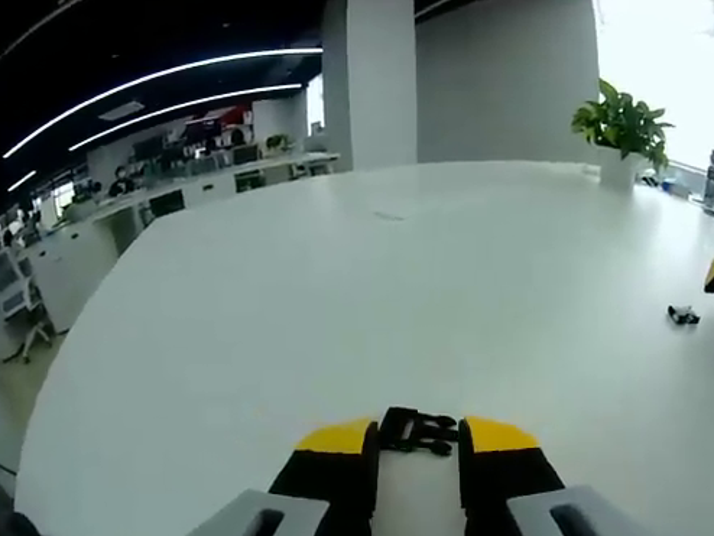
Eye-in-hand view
**Question:** How far is the table @ <409, 263> from me, looking through this camera?
A: 18 cm B: 8 cm C: 12 cm D: 27 cm
**Answer:** D

**Question:** Give me the depth of the spot at pixel <642, 96>.
A: 58 cm B: 122 cm C: 28 cm
**Answer:** B

**Question:** how far apart the spot at pixel <324, 70> and the table @ <409, 263>
A: 321 cm B: 182 cm
**Answer:** A

**Question:** Need the closer of the spot at pixel <324, 70> and the spot at pixel <207, 314> to the camera.
A: the spot at pixel <324, 70> B: the spot at pixel <207, 314>
**Answer:** B

**Question:** Where along the depth axis is the spot at pixel <489, 153>, counting from the camera?
A: 272 cm B: 433 cm C: 688 cm
**Answer:** A

**Question:** Is it more than 4 cm from the camera to the spot at pixel <645, 374>?
A: Yes B: No
**Answer:** A

**Question:** Between the spot at pixel <284, 172> and the spot at pixel <207, 314>, what's the distance?
A: 658 cm B: 1046 cm C: 414 cm D: 261 cm
**Answer:** C

**Question:** What's nearer the camera in this picture, the spot at pixel <470, 65> or the spot at pixel <284, 172>?
A: the spot at pixel <284, 172> B: the spot at pixel <470, 65>
**Answer:** B

